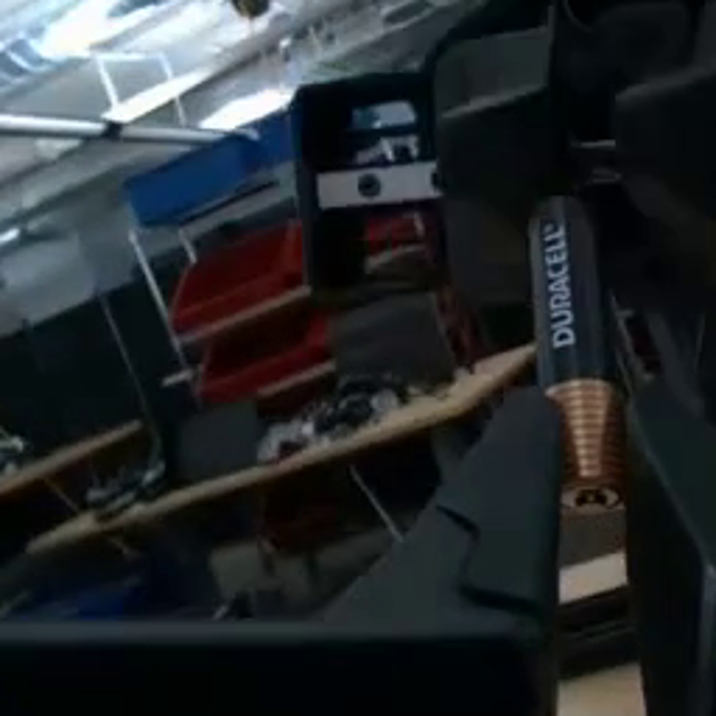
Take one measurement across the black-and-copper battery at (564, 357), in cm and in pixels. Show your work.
Actual size ≈ 1.0 cm
Opposite edges: (537, 361), (614, 350)
Size in the image = √((614 - 537)² + (361 - 350)²) = 78 px
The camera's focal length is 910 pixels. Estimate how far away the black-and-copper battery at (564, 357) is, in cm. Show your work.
Depth = focal length · actual size / size in the image = 910 · 1.0 / 78 = 11.7 cm
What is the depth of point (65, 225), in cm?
435.8
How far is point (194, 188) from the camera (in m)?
3.573
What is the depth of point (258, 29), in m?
4.358
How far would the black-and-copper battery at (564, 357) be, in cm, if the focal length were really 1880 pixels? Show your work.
Depth = focal length · actual size / size in the image = 1880 · 1.0 / 78 = 24.1 cm
